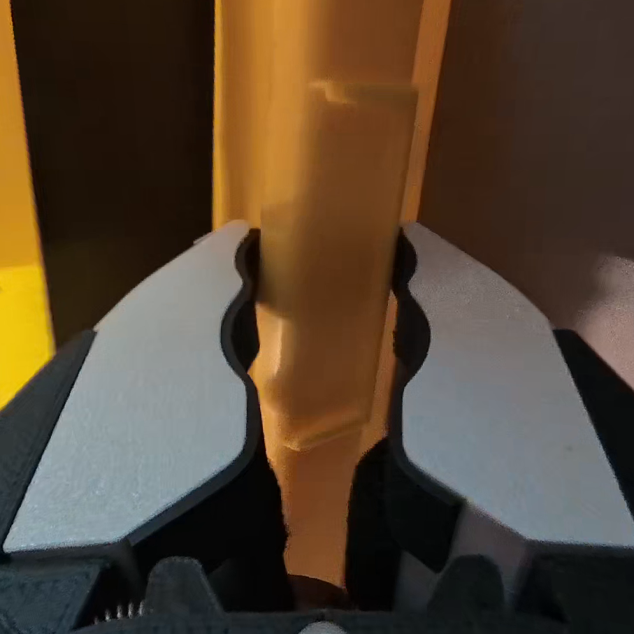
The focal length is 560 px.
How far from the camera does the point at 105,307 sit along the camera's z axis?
8.81 inches

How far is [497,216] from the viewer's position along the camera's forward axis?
141mm

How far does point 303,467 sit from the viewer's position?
4.93 inches

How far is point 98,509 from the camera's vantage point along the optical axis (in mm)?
69

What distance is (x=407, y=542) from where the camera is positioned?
79 millimetres

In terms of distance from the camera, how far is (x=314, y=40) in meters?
0.089

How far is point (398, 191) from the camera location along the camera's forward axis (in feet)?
0.355
